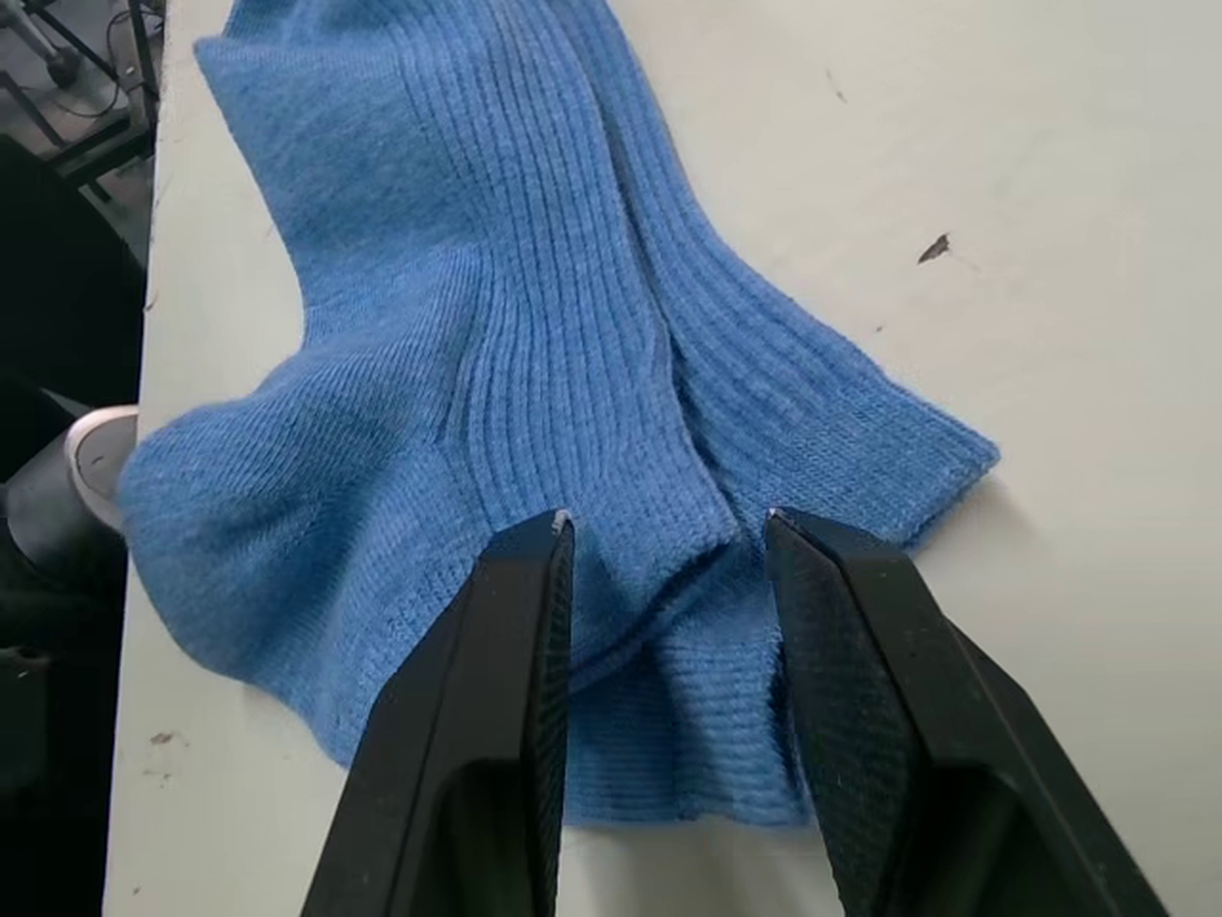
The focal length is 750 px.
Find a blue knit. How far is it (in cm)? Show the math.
Position in the image: (537, 333)
Edges: (292, 359), (976, 479)
Size in pixels = sqrt((976 - 292)**2 + (479 - 359)**2) = 694 px
Actual size ~ 10.8 cm
Depth = focal length * actual size / size in pixels = 750 * 10.8 / 694 = 11.7 cm
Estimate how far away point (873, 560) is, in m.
0.075
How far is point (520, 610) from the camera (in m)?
0.071
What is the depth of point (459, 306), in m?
0.130
